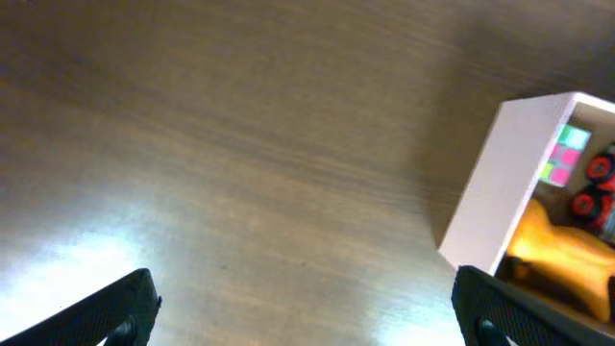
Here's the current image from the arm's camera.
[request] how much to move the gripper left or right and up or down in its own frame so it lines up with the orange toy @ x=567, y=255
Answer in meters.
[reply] Shift 0.253m to the right and 0.133m down.
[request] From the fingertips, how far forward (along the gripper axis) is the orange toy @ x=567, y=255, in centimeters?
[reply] Estimated 16.7cm.
